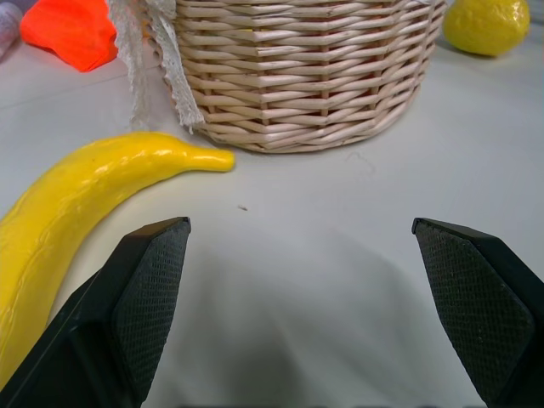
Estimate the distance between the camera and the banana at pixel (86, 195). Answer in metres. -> 0.156 metres
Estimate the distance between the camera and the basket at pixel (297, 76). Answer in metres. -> 0.179 metres
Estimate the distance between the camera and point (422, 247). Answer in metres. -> 0.101 metres
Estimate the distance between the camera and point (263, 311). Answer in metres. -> 0.135 metres
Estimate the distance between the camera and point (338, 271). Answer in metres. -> 0.146 metres
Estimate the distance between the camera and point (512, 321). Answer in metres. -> 0.061 metres
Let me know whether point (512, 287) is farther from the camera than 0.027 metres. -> Yes
